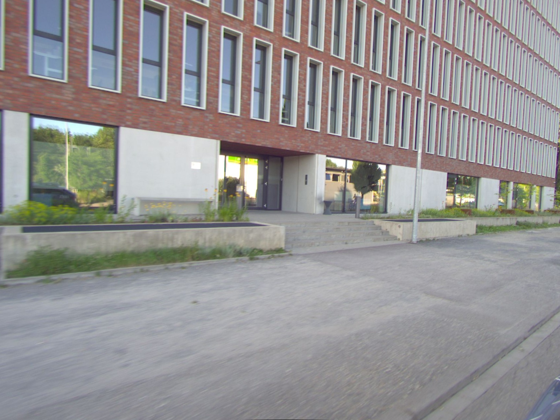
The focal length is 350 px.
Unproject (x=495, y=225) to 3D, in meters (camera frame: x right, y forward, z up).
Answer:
(11.19, 17.77, -0.77)

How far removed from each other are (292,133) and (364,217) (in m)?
4.46

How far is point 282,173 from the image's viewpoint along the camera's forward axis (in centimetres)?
1720

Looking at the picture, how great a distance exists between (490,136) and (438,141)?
7.12 m

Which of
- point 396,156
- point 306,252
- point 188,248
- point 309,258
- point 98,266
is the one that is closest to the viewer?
point 98,266

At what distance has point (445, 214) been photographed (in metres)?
17.0

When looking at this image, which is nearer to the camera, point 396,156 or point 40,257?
point 40,257

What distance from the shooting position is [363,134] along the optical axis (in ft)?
55.8

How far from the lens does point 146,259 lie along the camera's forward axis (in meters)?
6.42

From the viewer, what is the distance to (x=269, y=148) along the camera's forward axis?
14.8m

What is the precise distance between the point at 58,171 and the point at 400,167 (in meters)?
15.7

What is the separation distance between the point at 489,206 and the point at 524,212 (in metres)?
2.14

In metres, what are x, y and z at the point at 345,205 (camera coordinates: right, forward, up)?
(3.80, 20.13, 0.27)

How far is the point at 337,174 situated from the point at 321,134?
28.1 ft

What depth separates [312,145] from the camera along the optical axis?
1505cm

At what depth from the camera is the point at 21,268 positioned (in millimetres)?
5548

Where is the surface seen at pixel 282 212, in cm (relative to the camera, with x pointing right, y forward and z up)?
(12, 1511, -9)

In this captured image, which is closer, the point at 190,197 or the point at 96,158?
the point at 96,158

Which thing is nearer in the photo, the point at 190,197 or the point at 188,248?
the point at 188,248

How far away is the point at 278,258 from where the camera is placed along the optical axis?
7893mm

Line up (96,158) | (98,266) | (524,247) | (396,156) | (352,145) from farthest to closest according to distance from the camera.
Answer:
1. (396,156)
2. (352,145)
3. (524,247)
4. (96,158)
5. (98,266)

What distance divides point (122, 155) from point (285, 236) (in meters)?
5.53

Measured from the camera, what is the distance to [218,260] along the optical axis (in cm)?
718
